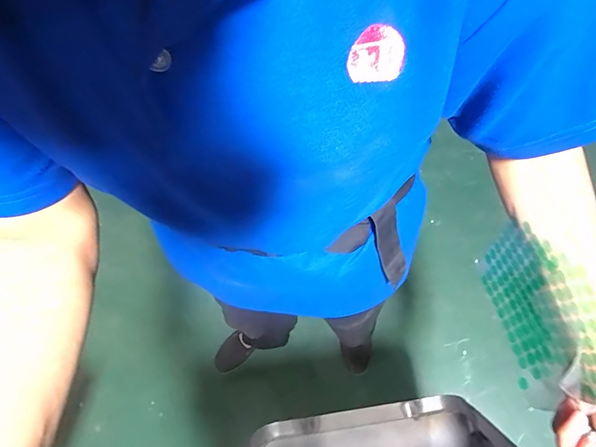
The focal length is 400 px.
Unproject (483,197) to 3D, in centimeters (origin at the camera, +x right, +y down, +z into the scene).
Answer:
(64.0, -9.0, 131.4)

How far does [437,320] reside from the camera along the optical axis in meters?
1.210

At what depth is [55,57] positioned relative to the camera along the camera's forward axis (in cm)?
19.3

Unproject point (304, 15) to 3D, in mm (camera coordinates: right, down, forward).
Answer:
(4, -95, 182)

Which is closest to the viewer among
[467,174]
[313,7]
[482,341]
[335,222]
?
[313,7]

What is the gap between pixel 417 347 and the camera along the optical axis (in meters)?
1.191

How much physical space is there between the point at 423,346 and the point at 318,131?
1.118m

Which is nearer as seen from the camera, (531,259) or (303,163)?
(303,163)

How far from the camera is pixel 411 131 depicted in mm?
244

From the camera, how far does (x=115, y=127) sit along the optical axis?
220mm

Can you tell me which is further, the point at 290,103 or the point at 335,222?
the point at 335,222

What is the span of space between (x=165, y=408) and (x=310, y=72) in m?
1.317

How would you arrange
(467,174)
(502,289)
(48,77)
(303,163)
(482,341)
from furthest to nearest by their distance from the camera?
1. (467,174)
2. (482,341)
3. (502,289)
4. (303,163)
5. (48,77)

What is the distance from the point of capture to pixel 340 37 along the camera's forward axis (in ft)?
0.626

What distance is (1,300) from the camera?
30.0 cm

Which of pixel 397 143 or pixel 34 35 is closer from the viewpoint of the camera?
pixel 34 35

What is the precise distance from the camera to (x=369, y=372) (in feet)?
3.884

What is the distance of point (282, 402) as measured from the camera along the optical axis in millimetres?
1270

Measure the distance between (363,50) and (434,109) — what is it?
0.065 metres

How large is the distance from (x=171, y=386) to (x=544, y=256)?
49.47 inches

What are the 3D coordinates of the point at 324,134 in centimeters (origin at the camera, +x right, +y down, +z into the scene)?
(1.6, -5.1, 22.8)

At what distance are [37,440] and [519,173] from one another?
1.272 feet

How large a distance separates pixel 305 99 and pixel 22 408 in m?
0.260
